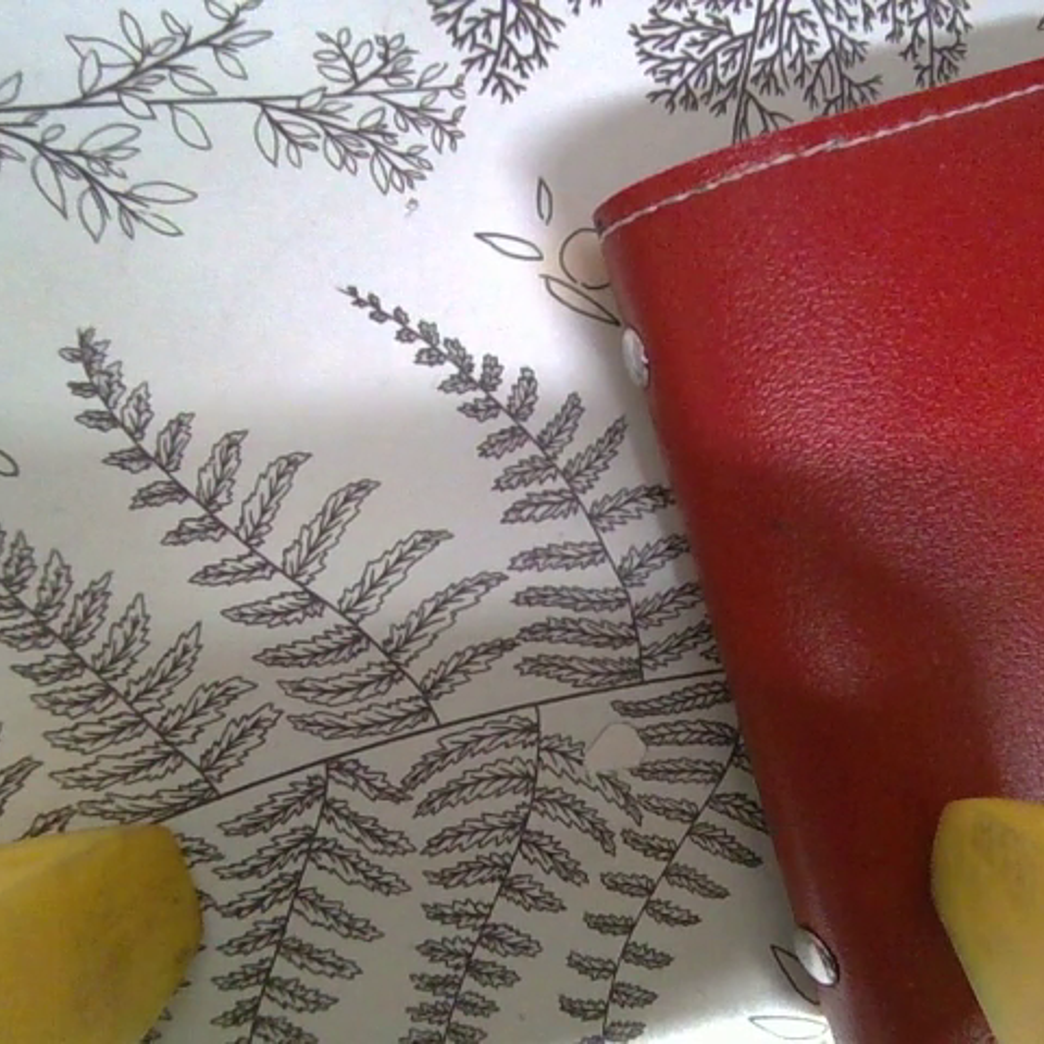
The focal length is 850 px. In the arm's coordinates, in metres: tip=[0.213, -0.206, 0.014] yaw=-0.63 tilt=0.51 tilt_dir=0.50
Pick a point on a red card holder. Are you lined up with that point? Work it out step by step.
Red card holder: at (931, 316)
Spot straight below the gripper: (562, 813)
Error right in the picture ≈ 0.036 m
Error up in the picture ≈ 0.056 m
Picture right, in the arm's axes = (cos(yaw), sin(yaw)) = (cos(-0.63), sin(-0.63)) = (0.808, -0.589)
Picture up, in the arm's axes = (-sin(yaw), cos(yaw)) = (0.589, 0.808)
Move = error right · picture right + error up · picture up = 0.036 · (0.808, -0.589) + 0.056 · (0.589, 0.808) = (0.062, 0.024) m
Goal = tip + move = (0.213, -0.206) + (0.062, 0.024) = (0.275, -0.182) m
Distance to move = √(0.062² + 0.024²) = 0.066 m
Lined up (within 0.02 m)? 0.066 ≥ 0.02, so no
